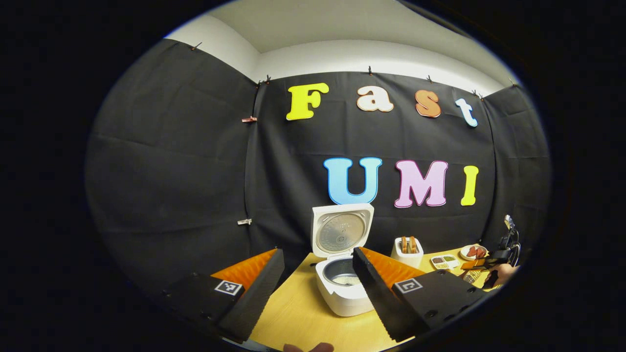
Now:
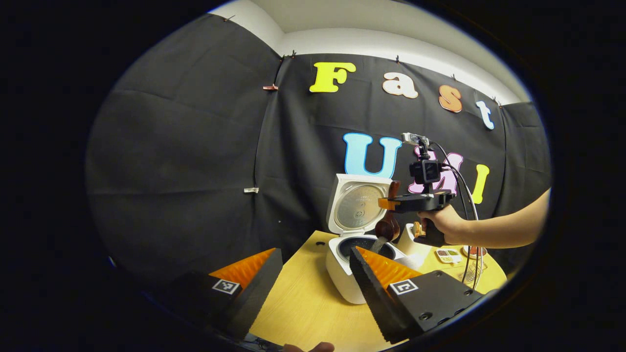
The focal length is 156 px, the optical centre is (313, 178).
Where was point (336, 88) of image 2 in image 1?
[312, 113]
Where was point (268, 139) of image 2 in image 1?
[254, 171]
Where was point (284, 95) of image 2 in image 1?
[263, 125]
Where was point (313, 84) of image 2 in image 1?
[289, 111]
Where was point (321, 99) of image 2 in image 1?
[298, 126]
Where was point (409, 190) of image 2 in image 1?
[395, 205]
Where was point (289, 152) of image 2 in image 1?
[274, 182]
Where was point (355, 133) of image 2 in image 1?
[334, 158]
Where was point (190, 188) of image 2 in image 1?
[188, 226]
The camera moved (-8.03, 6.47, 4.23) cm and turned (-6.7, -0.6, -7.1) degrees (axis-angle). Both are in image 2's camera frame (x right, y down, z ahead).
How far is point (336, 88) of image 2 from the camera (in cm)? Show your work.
Same point in image 1: (312, 113)
Lens distortion: too large to triangulate
Depth by eye ≈ 81.0 cm
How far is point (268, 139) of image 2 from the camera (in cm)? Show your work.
Same point in image 1: (254, 171)
Lens distortion: too large to triangulate
Depth by eye ≈ 88.9 cm
